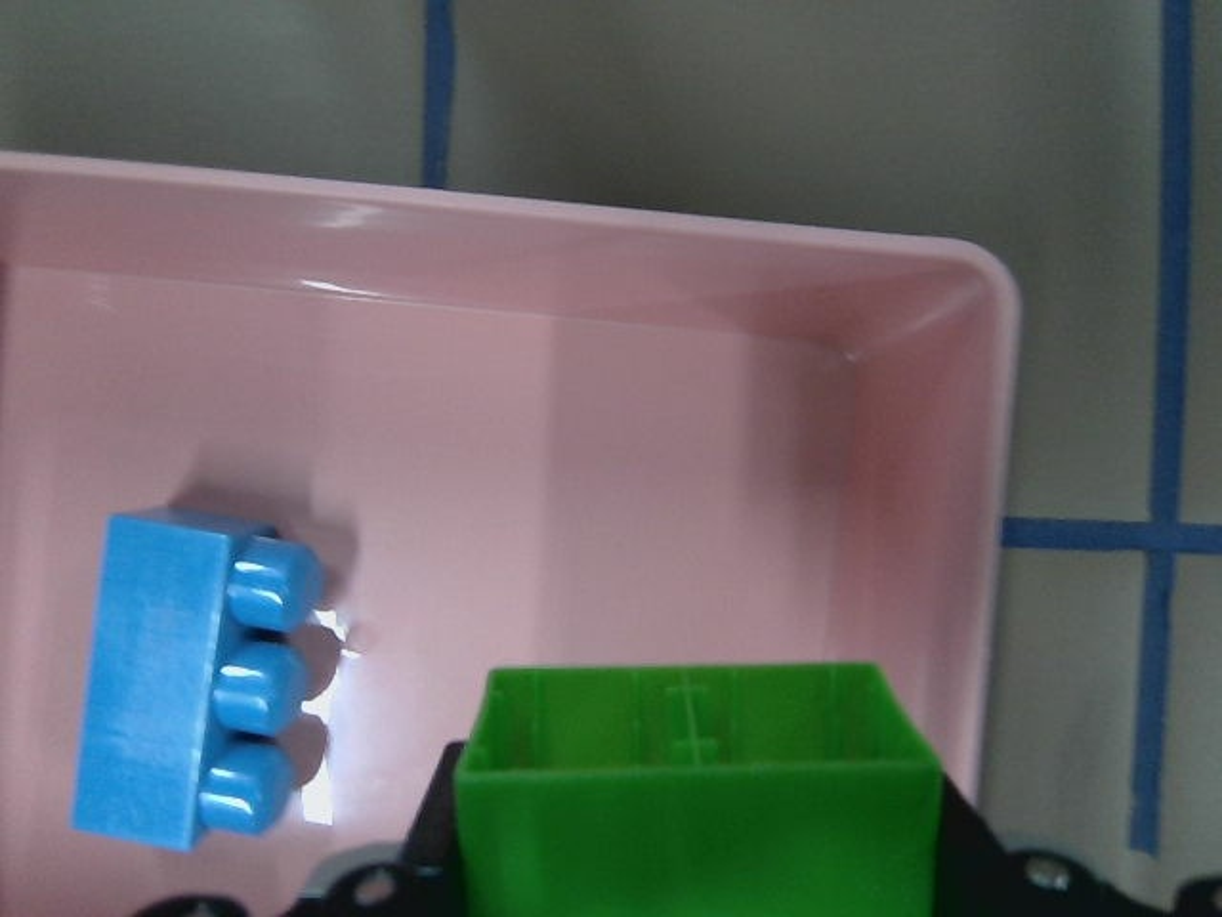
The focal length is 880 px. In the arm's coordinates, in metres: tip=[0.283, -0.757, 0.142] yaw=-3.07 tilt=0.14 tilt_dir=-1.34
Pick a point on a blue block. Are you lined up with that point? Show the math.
Blue block: pixel (201, 707)
Where the gripper would land: (682, 784)
Offset right in the picture ~ -0.140 m
Offset up in the picture ~ -0.009 m, ignoring height (the point only appears above the landing spot because of the viewpoint)
Picture right, in the arm's axes = (cos(yaw), sin(yaw)) = (cos(-3.07), sin(-3.07)) = (-0.997, -0.072)
Picture up, in the arm's axes = (-sin(yaw), cos(yaw)) = (0.072, -0.997)
Move = offset right * picture right + offset up * picture up = -0.140 * (-0.997, -0.072) + (-0.009) * (0.072, -0.997) = (0.139, 0.019) m
Goal = tip + move = (0.283, -0.757) + (0.139, 0.019) = (0.422, -0.738) m
Distance to move = sqrt(0.139**2 + 0.019**2) = 0.140 m
Lined up (within 0.02 m)? 0.140 >= 0.02, so no
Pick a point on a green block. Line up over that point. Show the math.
Green block: pixel (699, 793)
Where the gripper would land: (682, 784)
Offset right in the picture ~ 0.001 m
Offset up in the picture ~ 0.012 m
Picture right, in the arm's axes = (cos(yaw), sin(yaw)) = (cos(-3.07), sin(-3.07)) = (-0.997, -0.072)
Picture up, in the arm's axes = (-sin(yaw), cos(yaw)) = (0.072, -0.997)
Move = offset right * picture right + offset up * picture up = 0.001 * (-0.997, -0.072) + 0.012 * (0.072, -0.997) = (0.000, -0.012) m
Goal = tip + move = (0.283, -0.757) + (0.000, -0.012) = (0.283, -0.769) m
Distance to move = sqrt(0.000**2 + (-0.012)**2) = 0.012 m
Lined up already (within 0.02 m)? 0.012 < 0.02, so yes
